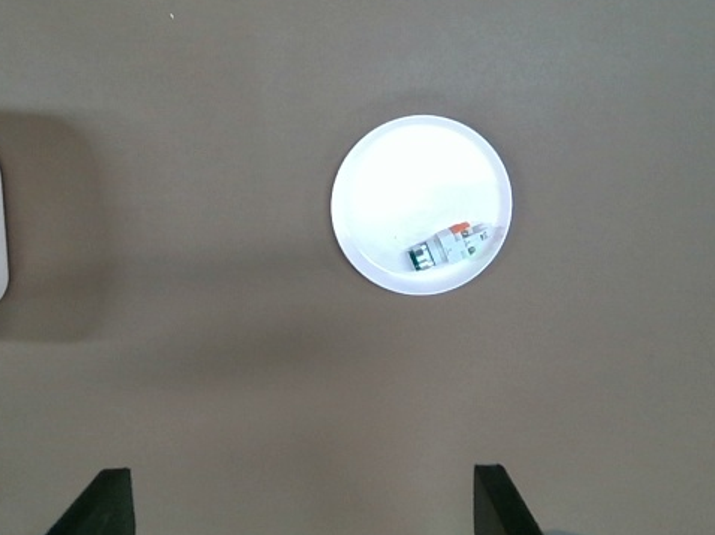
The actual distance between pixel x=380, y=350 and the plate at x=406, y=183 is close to 0.187 metres.
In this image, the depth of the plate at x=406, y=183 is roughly 0.605 metres.
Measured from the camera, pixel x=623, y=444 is 0.661 metres away.
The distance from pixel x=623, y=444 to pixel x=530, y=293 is 0.210 metres.
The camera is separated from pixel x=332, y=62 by 0.588 metres.
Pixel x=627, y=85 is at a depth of 0.586 metres.
